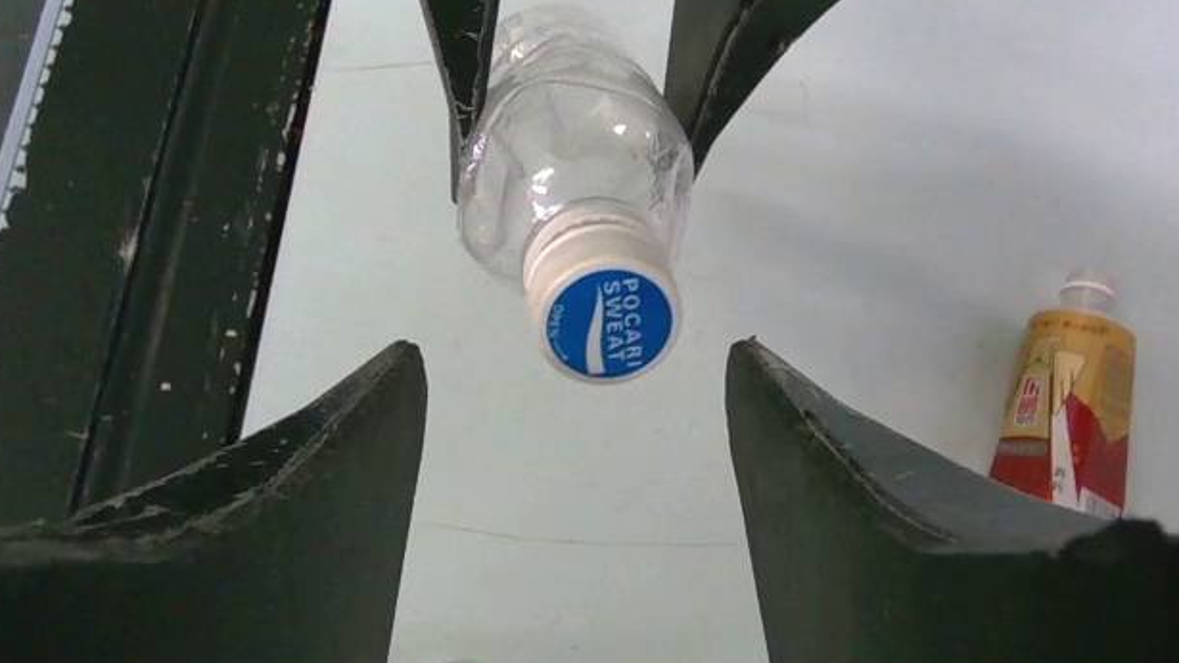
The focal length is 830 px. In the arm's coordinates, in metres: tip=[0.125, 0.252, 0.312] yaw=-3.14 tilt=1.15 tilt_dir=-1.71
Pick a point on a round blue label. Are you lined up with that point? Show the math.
Round blue label: at (612, 309)
Going straight down, the gripper lands at: (556, 363)
Error right in the picture ≈ 0.009 m
Error up in the picture ≈ 0.010 m
Picture right, in the arm's axes = (cos(yaw), sin(yaw)) = (cos(-3.14), sin(-3.14)) = (-1.000, -0.002)
Picture up, in the arm's axes = (-sin(yaw), cos(yaw)) = (0.002, -1.000)
Move = error right × picture right + error up × picture up = 0.009 × (-1.000, -0.002) + 0.010 × (0.002, -1.000) = (-0.009, -0.010) m
Target = tip + move = (0.125, 0.252) + (-0.009, -0.010) = (0.116, 0.242) m
Distance to move = √((-0.009)² + (-0.010)²) = 0.013 m
Lined up (within 0.02 m)? 0.013 < 0.02, so yes
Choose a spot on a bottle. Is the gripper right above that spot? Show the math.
Bottle: at (577, 152)
Going straight down, the gripper lands at: (556, 363)
Error right in the picture ≈ 0.010 m
Error up in the picture ≈ 0.051 m
Picture right, in the arm's axes = (cos(yaw), sin(yaw)) = (cos(-3.14), sin(-3.14)) = (-1.000, -0.002)
Picture up, in the arm's axes = (-sin(yaw), cos(yaw)) = (0.002, -1.000)
Move = error right × picture right + error up × picture up = 0.010 × (-1.000, -0.002) + 0.051 × (0.002, -1.000) = (-0.010, -0.051) m
Target = tip + move = (0.125, 0.252) + (-0.010, -0.051) = (0.115, 0.201) m
Distance to move = √((-0.010)² + (-0.051)²) = 0.052 m
Lined up (within 0.02 m)? 0.052 ≥ 0.02, so no
